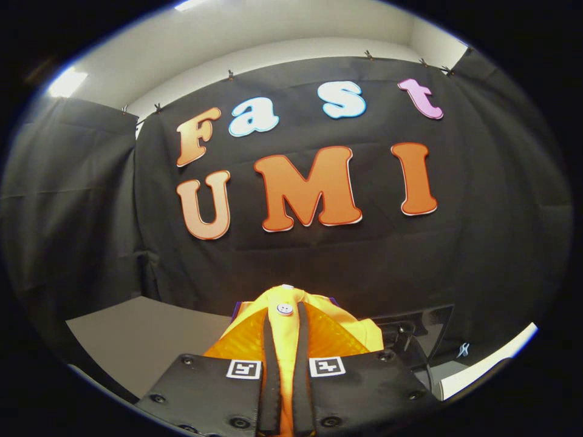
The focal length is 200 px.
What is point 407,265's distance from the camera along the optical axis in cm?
66.2

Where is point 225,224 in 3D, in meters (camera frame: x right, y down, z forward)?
(-0.285, 0.028, 0.807)

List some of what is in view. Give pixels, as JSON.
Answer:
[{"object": "desk", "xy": [135, 340]}, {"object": "dark washer", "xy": [420, 334]}, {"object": "yellow garment", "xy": [317, 325]}]

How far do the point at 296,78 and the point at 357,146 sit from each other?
54.8cm

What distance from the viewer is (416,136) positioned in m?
0.639

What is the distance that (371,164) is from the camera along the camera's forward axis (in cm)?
68.1

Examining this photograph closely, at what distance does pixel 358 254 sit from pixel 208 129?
3.147 feet

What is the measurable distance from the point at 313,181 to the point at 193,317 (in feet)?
2.098

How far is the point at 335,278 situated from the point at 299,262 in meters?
0.162

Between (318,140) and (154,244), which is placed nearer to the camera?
(318,140)

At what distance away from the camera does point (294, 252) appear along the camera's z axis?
748 millimetres

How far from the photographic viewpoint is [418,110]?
62.5 centimetres

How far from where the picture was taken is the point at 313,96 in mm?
729

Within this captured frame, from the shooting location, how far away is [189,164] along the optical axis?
0.846 m

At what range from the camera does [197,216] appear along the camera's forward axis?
2.755ft

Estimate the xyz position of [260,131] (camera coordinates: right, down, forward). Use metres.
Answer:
(-0.135, -0.443, 0.778)

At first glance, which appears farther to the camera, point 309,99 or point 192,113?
point 192,113
